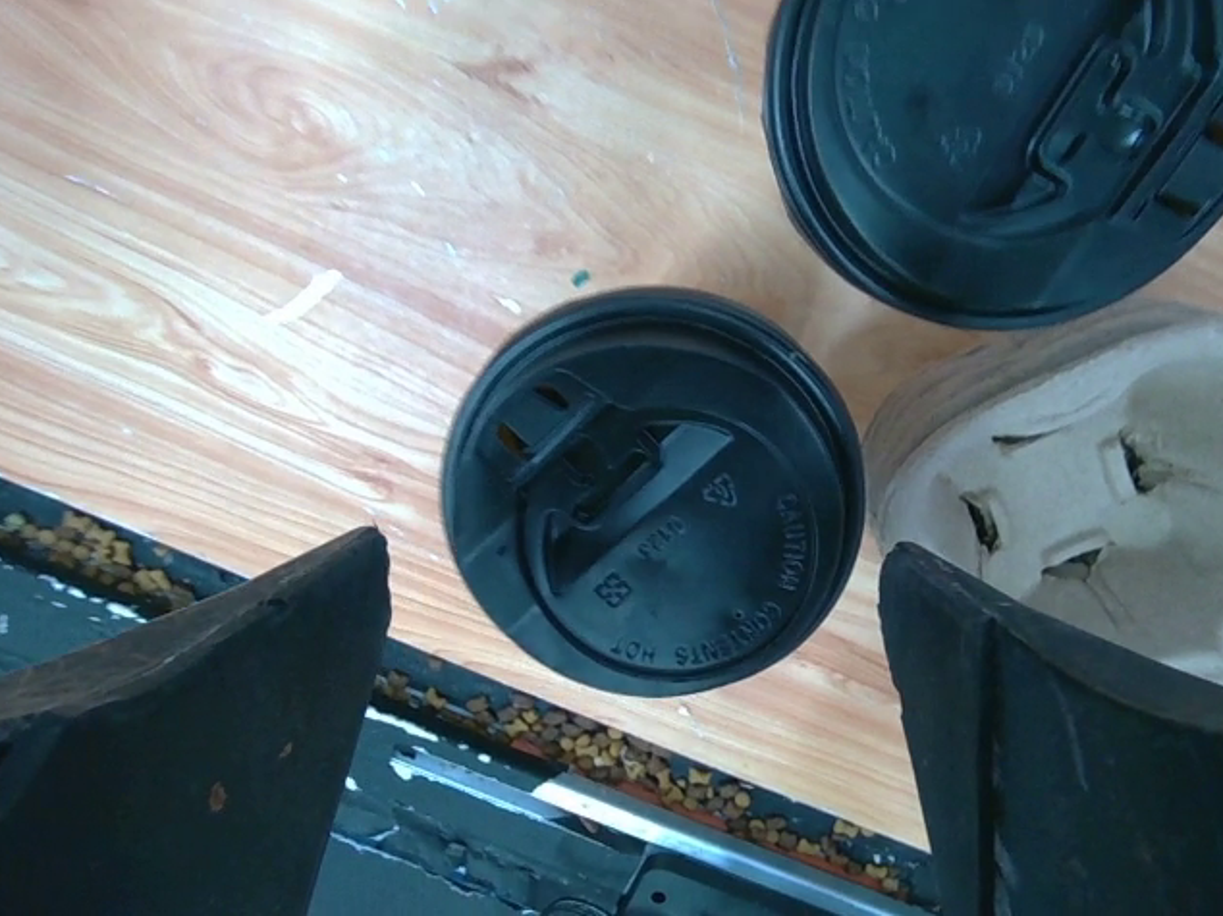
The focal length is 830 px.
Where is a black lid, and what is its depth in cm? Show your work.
Position in the image: (652, 500)
Opposite edges: (443, 515), (861, 469)
Size in pixels = √((861 - 443)² + (515 - 469)²) = 421 px
Real size ≈ 8.3 cm
Depth = focal length × real size / size in pixels = 830 × 8.3 / 421 = 16.4 cm
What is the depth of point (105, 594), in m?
0.323
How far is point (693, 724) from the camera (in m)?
0.318
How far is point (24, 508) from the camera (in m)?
0.326
